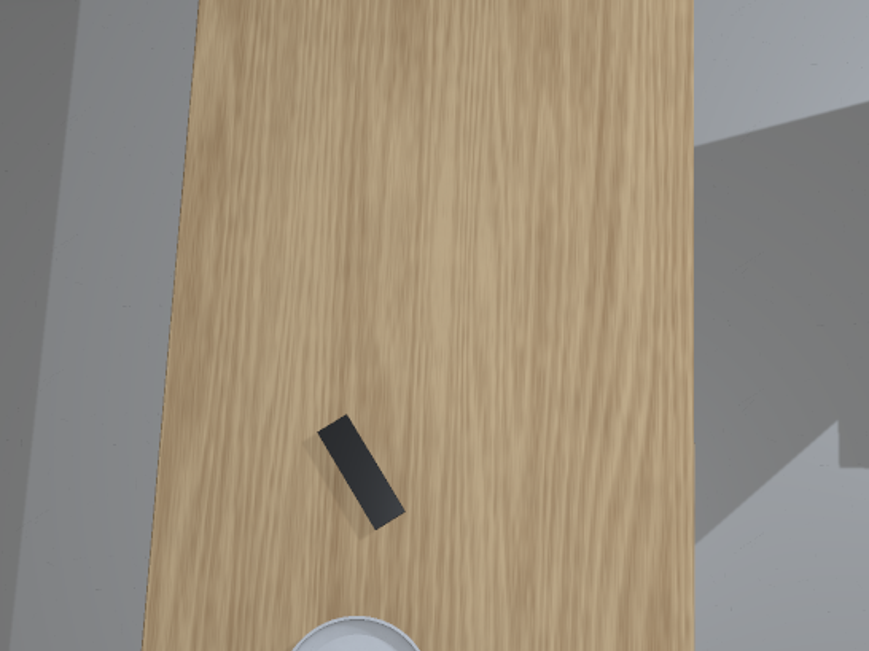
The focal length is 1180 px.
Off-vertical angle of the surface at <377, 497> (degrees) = 90
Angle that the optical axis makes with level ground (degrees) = 77
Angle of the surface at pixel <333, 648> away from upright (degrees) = 89
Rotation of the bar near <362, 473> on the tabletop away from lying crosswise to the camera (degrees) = 59
